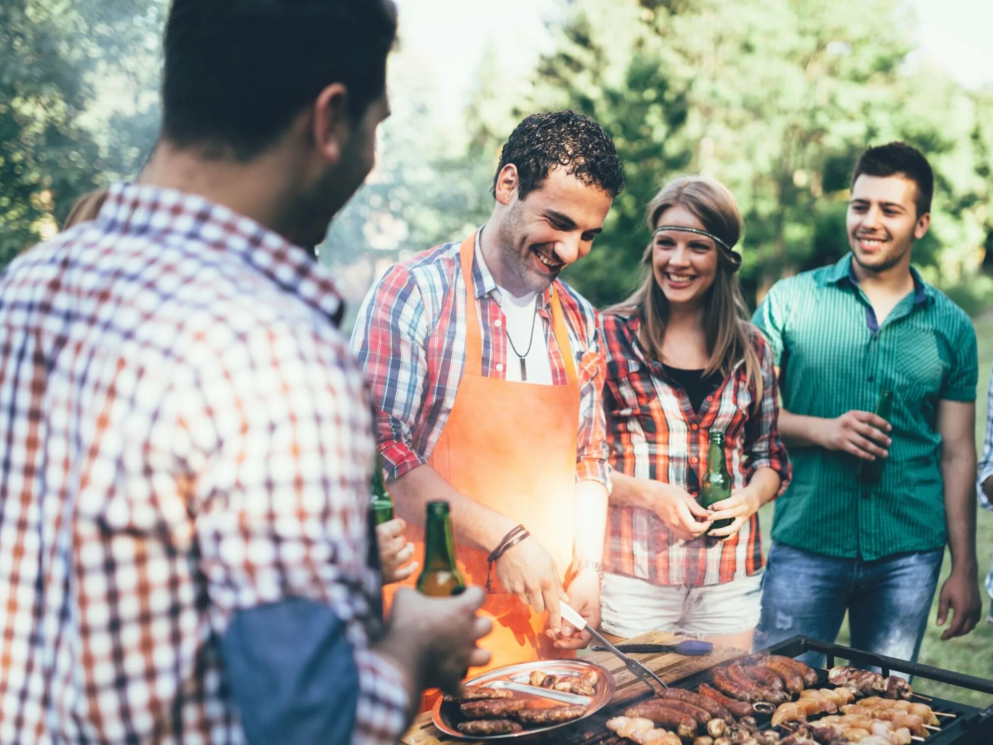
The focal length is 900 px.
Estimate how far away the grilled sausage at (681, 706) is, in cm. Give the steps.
Edges: (656, 693), (712, 717)
True size ≈ 16.8 cm
Size in the image = √((712 - 656)² + (717 - 693)²) = 61 px
Depth = focal length · true size / size in the image = 900 · 16.8 / 61 = 247.9 cm
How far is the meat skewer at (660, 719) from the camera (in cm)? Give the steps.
Edges: (628, 708), (696, 734)
True size ≈ 19.7 cm
Size in the image = √((696 - 628)² + (734 - 708)²) = 73 px
Depth = focal length · true size / size in the image = 900 · 19.7 / 73 = 242.9 cm
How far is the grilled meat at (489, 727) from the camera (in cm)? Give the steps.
Edges: (457, 728), (522, 726)
True size ≈ 16.4 cm
Size in the image = √((522 - 457)² + (728 - 726)²) = 65 px
Depth = focal length · true size / size in the image = 900 · 16.4 / 65 = 227.1 cm
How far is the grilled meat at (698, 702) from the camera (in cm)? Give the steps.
Edges: (656, 690), (731, 720)
True size ≈ 22.7 cm
Size in the image = √((731 - 656)² + (720 - 690)²) = 81 px
Depth = focal length · true size / size in the image = 900 · 22.7 / 81 = 252.2 cm
